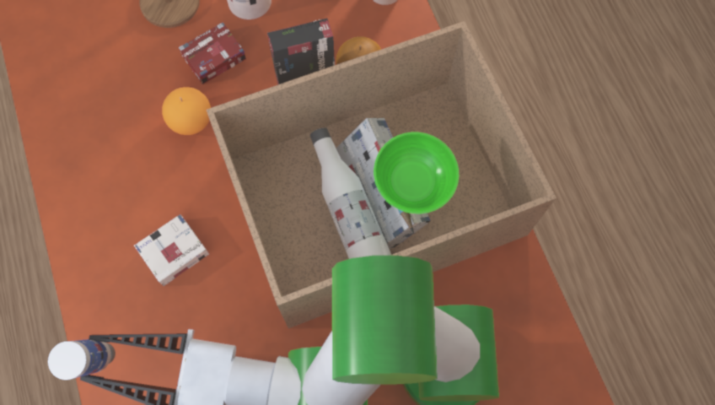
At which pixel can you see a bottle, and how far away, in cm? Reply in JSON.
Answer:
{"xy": [347, 202], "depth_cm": 106.5}

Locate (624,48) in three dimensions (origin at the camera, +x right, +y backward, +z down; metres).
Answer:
(0.835, -2.266, -0.481)

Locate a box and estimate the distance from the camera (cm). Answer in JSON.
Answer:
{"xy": [171, 250], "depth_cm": 109.9}

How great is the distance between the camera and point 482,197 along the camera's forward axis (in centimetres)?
115.8

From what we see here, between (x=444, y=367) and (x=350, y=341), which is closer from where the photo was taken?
(x=350, y=341)

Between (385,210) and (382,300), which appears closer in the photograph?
(382,300)

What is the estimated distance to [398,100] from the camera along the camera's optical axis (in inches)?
47.83

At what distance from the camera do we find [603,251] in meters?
2.042

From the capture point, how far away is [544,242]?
6.727ft

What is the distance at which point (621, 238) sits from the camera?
6.745 feet

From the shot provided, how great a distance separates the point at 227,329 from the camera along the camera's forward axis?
1087 millimetres

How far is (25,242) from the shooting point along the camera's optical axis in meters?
2.041

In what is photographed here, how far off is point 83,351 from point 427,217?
501mm

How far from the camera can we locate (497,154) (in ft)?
3.671

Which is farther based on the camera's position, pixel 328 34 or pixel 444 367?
pixel 328 34

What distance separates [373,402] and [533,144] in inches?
50.92

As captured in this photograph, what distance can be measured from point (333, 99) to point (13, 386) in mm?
1336

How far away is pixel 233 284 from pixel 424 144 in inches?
14.26

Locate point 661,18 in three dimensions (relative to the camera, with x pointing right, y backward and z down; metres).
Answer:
(0.967, -2.304, -0.586)
